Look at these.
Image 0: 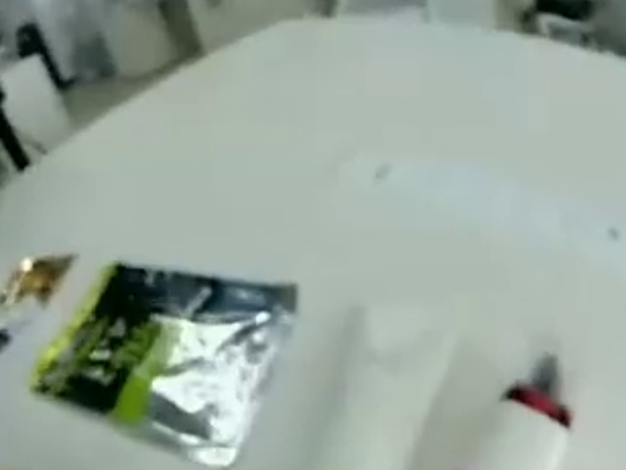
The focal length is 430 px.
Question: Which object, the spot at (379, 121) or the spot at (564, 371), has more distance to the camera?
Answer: That's the spot at (379, 121).

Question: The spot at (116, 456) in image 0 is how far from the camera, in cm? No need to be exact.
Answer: The spot at (116, 456) in image 0 sits about 19 centimetres away.

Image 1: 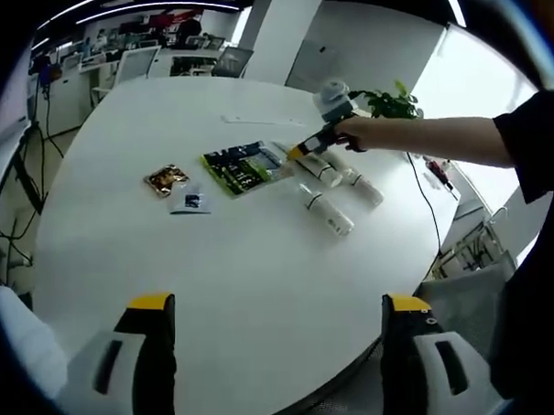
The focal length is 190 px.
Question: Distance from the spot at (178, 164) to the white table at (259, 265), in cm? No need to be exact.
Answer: Roughly 23 centimetres in a straight line.

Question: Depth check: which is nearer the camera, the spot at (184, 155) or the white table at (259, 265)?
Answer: The closer one is the white table at (259, 265).

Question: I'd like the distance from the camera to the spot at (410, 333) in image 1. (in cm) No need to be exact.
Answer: Roughly 6 centimetres.

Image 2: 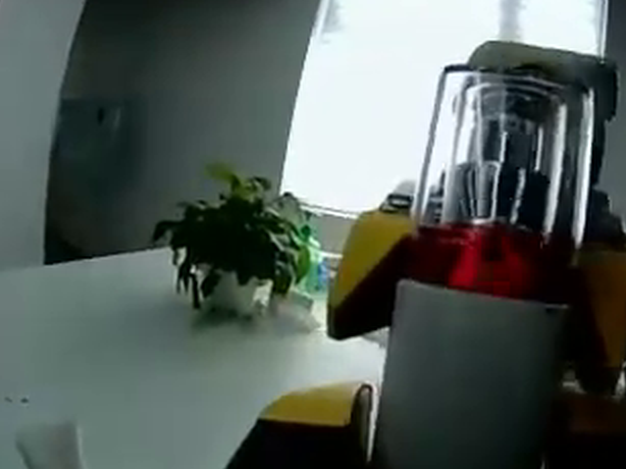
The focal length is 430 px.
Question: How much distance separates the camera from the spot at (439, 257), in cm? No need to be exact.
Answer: I'd estimate 8 centimetres.

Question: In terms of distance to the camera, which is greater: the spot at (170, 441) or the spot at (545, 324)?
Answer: I think the spot at (170, 441).

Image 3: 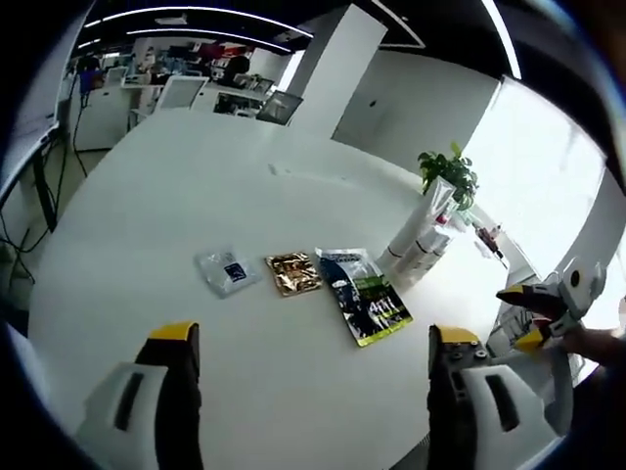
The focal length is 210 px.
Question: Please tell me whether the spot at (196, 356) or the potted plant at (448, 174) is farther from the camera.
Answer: The potted plant at (448, 174), it's more distant.

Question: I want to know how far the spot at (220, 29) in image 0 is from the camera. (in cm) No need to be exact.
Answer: 254 centimetres or so.

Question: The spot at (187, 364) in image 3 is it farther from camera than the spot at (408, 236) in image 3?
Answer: Nope

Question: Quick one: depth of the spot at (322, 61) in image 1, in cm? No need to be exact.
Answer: 256 centimetres from the camera.

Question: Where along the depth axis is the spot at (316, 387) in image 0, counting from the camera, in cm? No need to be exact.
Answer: Its depth is about 22 centimetres.

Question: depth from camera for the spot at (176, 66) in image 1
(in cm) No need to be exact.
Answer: Maybe 172 centimetres.

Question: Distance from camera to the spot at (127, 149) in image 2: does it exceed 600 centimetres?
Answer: Nope

